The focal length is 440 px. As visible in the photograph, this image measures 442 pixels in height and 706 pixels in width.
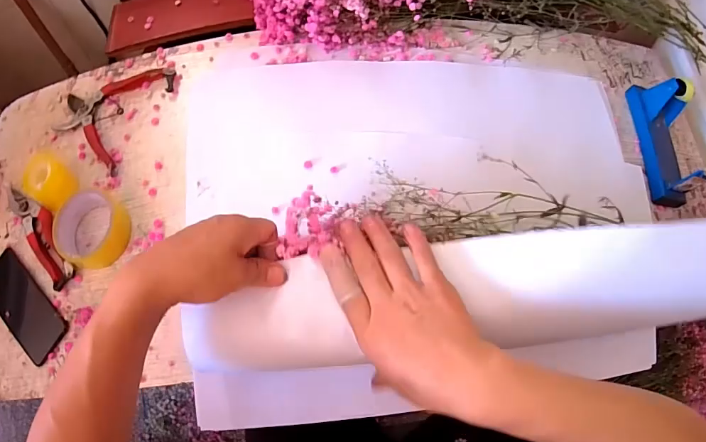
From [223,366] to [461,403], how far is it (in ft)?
0.67

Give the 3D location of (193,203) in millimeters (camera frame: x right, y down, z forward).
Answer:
(-189, -25, 499)

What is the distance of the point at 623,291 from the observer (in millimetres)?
314

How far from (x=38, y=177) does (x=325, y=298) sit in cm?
39.8

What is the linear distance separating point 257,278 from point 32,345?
72.1 cm

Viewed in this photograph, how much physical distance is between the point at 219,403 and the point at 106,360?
200 mm

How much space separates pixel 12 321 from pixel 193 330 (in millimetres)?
659

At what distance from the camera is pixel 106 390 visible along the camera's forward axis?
0.25 m

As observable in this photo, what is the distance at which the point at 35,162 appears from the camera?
0.45m

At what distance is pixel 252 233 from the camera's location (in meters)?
0.35

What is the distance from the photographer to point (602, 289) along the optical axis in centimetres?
31.8

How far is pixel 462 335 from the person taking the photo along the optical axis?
11.77 inches

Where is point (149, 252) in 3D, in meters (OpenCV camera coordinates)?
(-0.150, 0.019, 0.298)

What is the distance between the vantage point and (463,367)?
0.934ft

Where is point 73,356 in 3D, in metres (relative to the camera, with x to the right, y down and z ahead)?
(-0.201, 0.088, 0.256)

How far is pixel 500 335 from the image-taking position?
322mm

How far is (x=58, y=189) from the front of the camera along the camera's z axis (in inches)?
18.01

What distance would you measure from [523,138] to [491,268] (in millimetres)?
282
